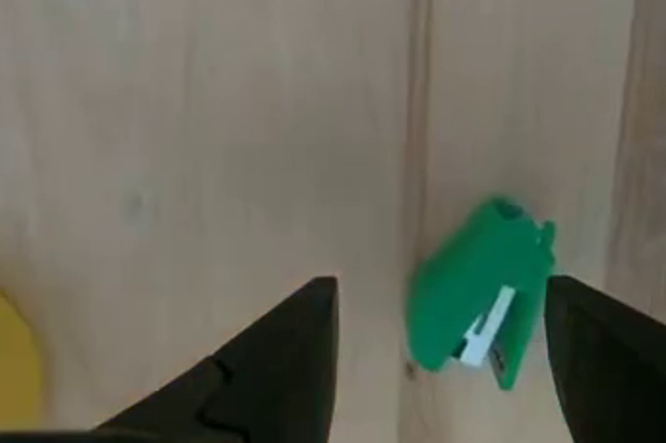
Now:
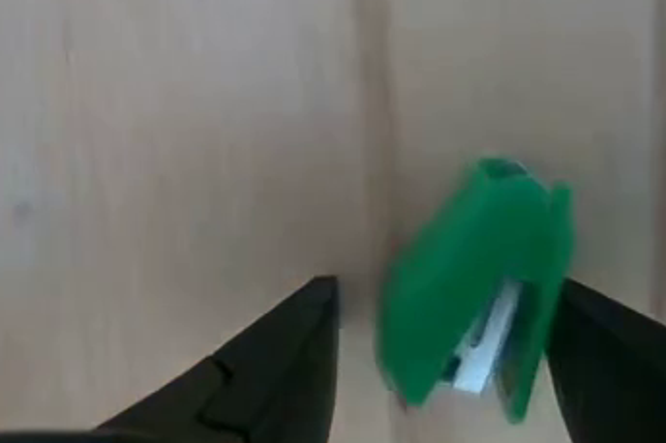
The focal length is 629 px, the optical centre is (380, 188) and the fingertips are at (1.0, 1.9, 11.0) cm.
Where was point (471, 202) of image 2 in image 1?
[485, 232]
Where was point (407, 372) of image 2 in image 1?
[424, 350]
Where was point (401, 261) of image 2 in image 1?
[424, 265]
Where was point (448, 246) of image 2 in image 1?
[467, 258]
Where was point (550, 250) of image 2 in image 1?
[539, 270]
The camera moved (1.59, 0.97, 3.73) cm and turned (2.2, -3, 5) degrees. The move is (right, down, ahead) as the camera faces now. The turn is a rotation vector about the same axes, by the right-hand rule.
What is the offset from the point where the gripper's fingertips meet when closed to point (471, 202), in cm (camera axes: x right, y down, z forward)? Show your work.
In image 1: (485, 232)
Lens distortion: small
With the camera's turn undone = (485, 232) rotated by (-2.2, 3, -5) degrees = (524, 246)
Parallax in x = 524 - 471 = 53 px
Pixels from centre = 524 - 380 = 144 px
Depth = (focal length * move right - pixels from centre * move ahead) / parallax = (629 * 1.59 - 144 * 3.73) / 53 = (1000.11 - 537.12) / 53 = 462.99 / 53 = 8.7 cm
Right of the camera = (x - centre x) * depth / focal length = (471 - 380) * 8.7 / 629 = 1.3 cm
Down from the camera = (y - centre y) * depth / focal length = (202 - 188) * 8.7 / 629 = 0.2 cm
Offset = (right, down, depth) - fingertips = (1.3, 0.2, 8.7) - (1.0, 1.9, 11.0) = (0.3, -1.7, -2.3) cm
Between the fingers? no
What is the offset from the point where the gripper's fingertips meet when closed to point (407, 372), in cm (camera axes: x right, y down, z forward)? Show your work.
In image 1: (424, 350)
Lens distortion: small
With the camera's turn undone = (424, 350) rotated by (-2.2, 3, -5) degrees = (473, 371)
Parallax in x = 473 - 407 = 66 px
Pixels from centre = 473 - 380 = 93 px
Depth = (focal length * move right - pixels from centre * move ahead) / parallax = (629 * 1.59 - 93 * 3.73) / 66 = (1000.11 - 346.89) / 66 = 653.22 / 66 = 9.9 cm
Right of the camera = (x - centre x) * depth / focal length = (407 - 380) * 9.9 / 629 = 0.4 cm
Down from the camera = (y - centre y) * depth / focal length = (372 - 188) * 9.9 / 629 = 2.9 cm
Offset = (right, down, depth) - fingertips = (0.4, 2.9, 9.9) - (1.0, 1.9, 11.0) = (-0.6, 1.0, -1.1) cm
Between the fingers? yes
